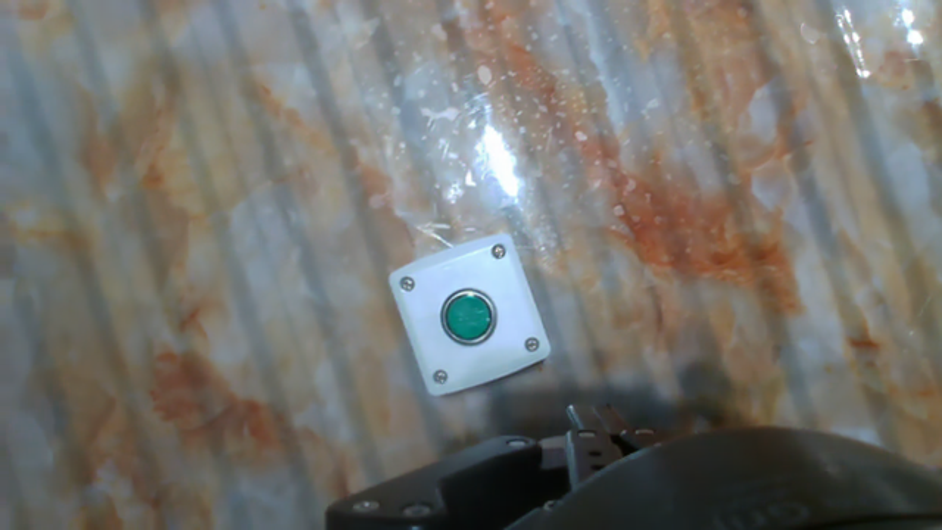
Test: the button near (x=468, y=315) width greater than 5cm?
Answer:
No
